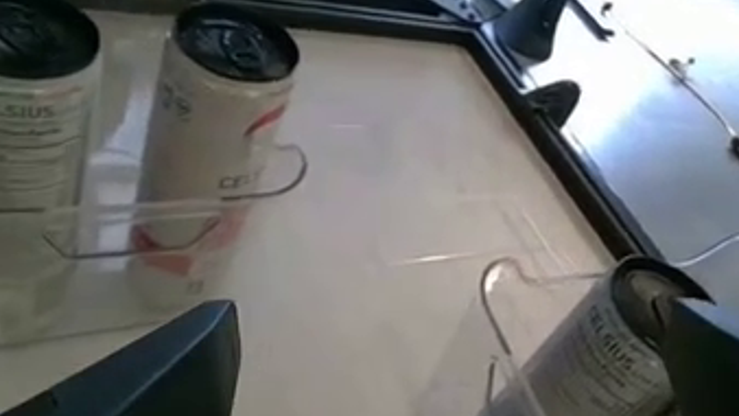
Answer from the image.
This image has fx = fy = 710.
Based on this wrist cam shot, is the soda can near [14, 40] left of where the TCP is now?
yes

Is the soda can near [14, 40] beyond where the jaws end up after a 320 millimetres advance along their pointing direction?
no

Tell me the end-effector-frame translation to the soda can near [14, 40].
144 millimetres to the left, 24 millimetres up, 157 millimetres forward

